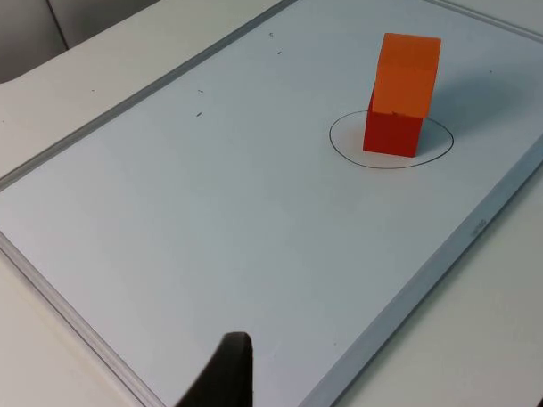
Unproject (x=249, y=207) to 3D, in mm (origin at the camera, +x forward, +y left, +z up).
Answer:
(509, 21, -3)

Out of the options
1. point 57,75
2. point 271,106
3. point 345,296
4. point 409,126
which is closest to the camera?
point 345,296

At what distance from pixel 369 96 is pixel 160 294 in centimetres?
30.8

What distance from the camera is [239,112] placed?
59.9 centimetres

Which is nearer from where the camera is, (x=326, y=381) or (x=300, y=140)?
(x=326, y=381)

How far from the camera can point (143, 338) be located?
43.1cm

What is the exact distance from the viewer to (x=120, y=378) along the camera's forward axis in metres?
0.412

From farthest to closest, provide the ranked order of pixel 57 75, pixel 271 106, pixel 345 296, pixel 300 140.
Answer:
pixel 57 75 → pixel 271 106 → pixel 300 140 → pixel 345 296

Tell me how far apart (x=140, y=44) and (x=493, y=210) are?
48.1 cm

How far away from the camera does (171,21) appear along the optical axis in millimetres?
747

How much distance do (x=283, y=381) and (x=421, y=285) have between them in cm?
13.6

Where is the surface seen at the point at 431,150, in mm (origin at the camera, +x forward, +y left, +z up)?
(534, -156, 51)

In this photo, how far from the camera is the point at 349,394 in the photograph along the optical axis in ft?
1.277

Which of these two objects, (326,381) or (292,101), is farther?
(292,101)

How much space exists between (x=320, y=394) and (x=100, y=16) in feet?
2.122

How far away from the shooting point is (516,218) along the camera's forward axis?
478 millimetres

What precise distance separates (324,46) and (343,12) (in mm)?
80

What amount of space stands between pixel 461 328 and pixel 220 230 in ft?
0.716

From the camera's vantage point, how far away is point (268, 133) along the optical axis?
0.572 m

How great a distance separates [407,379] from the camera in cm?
39.3

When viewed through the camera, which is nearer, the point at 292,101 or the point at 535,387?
the point at 535,387

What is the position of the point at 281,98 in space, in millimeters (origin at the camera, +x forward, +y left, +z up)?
(608, -11, 117)

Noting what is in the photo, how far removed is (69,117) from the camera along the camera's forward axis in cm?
63.2
